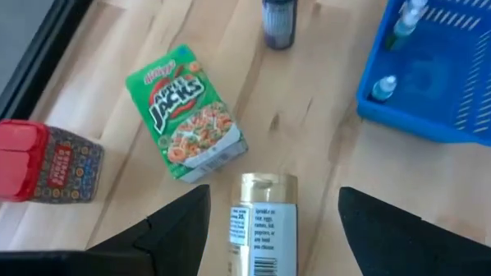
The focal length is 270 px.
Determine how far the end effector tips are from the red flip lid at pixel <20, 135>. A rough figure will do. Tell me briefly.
The red flip lid at pixel <20, 135> is 228 mm away.

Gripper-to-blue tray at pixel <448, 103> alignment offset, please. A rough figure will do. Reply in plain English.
188 mm right and 9 mm up to line up with the blue tray.

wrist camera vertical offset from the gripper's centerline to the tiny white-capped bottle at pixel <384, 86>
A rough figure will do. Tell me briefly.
You need 28 mm up.

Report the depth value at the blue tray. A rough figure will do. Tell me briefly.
It's 265 mm away.

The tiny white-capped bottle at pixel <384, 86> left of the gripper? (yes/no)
No

